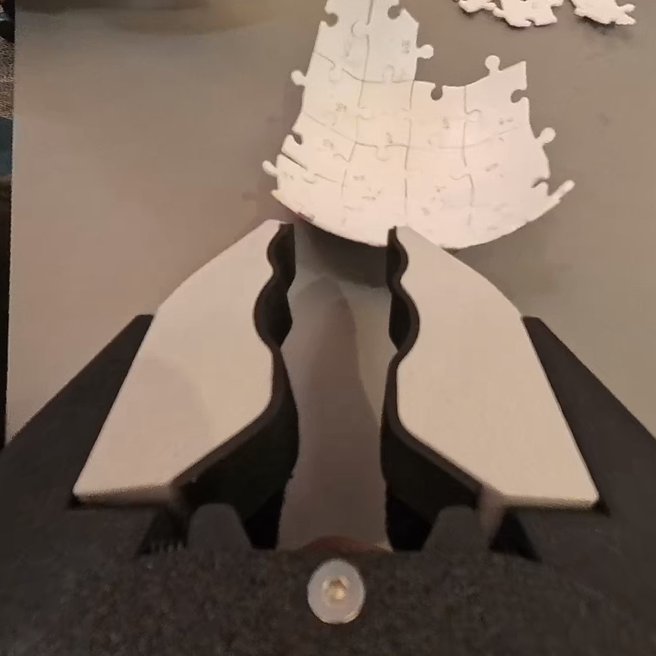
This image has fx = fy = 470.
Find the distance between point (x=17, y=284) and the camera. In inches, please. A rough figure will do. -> about 7 inches
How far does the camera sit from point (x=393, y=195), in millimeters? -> about 190 millimeters
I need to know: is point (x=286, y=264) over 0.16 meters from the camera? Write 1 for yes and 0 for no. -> 0
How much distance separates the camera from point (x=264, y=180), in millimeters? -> about 201 millimeters
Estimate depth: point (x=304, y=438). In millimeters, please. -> about 168 millimeters
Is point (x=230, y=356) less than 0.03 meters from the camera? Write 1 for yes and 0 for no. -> 0
